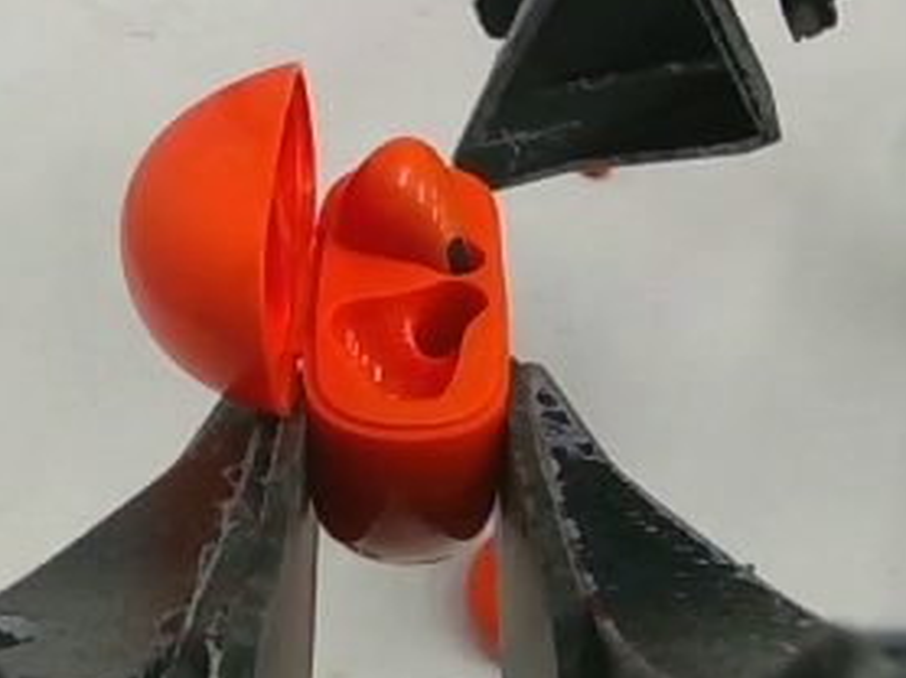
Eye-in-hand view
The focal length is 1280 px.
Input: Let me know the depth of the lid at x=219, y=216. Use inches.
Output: 4.7 in
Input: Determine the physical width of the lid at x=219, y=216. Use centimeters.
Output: 2.0 cm
